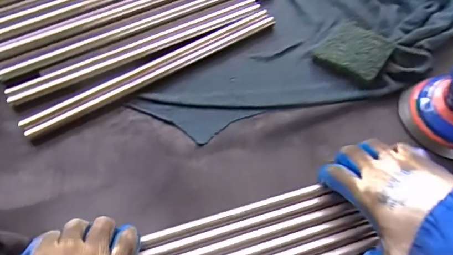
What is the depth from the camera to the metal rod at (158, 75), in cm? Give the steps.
Opposite edges: (25, 136), (274, 17)
Actual size across the line of sight: about 35.4 cm
Apparent size = sqrt((274 - 25)^2 + (136 - 17)^2) = 276 px
Focal length: about 390 px
Distance from the camera = focal length * actual size / apparent size = 390 * 35.4 / 276 = 50.0 cm
